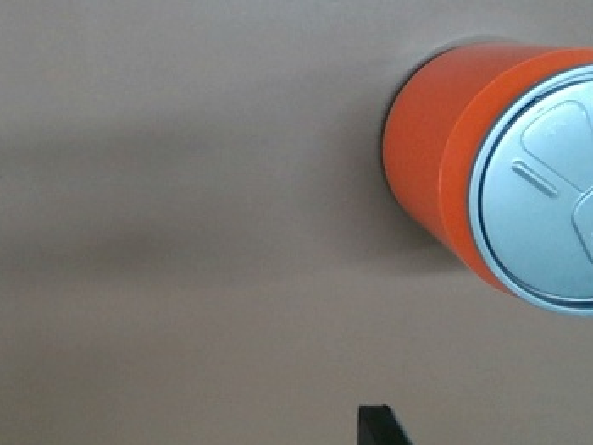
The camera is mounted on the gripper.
Input: Depth reading at the orange can @ (543, 178)?
Output: I'd say 16.2 inches.
Input: Tell me the horizontal and vertical moves to align the end effector with the orange can @ (543, 178).
Output: I'd say 8.8 inches to the right and 1.2 inches up.
